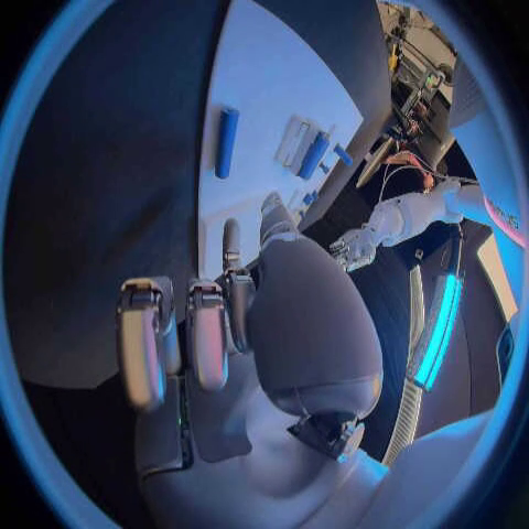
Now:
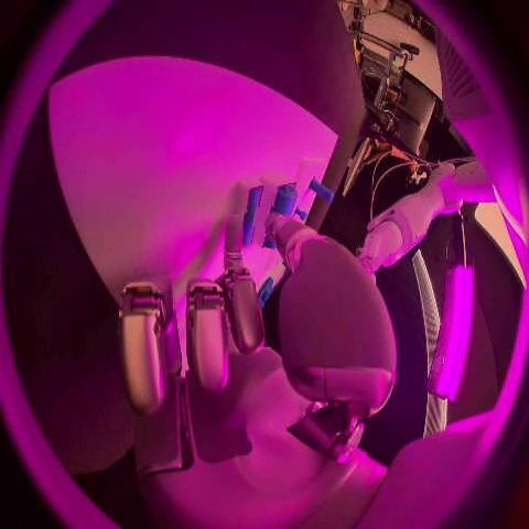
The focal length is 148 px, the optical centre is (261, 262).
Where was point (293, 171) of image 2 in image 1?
[327, 127]
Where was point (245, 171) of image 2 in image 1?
[300, 107]
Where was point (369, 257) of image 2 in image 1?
[373, 229]
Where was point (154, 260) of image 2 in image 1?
[236, 131]
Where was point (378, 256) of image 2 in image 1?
[380, 232]
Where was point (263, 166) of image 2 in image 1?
[310, 112]
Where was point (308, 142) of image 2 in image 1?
[340, 111]
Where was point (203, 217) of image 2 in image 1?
[271, 122]
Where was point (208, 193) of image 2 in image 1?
[279, 108]
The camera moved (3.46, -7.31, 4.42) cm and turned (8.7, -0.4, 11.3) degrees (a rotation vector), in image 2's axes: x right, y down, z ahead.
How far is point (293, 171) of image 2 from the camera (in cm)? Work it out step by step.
Same point in image 1: (327, 127)
Lens distortion: too large to triangulate
Depth: about 18.2 cm
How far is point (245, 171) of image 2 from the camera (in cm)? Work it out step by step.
Same point in image 1: (300, 107)
Lens distortion: too large to triangulate
Depth: about 11.8 cm
